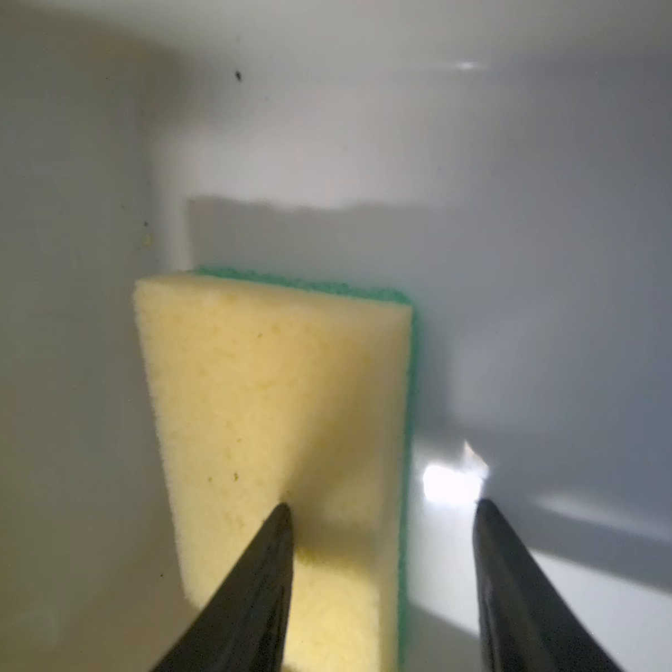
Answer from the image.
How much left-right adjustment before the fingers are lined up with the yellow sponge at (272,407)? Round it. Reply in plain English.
Laterally, the yellow sponge at (272,407) lies away from the gripper tips by 1 inch to the left.

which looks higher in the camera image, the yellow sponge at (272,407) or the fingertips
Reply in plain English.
The yellow sponge at (272,407) is higher in the camera image.

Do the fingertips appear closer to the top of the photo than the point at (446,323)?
No.

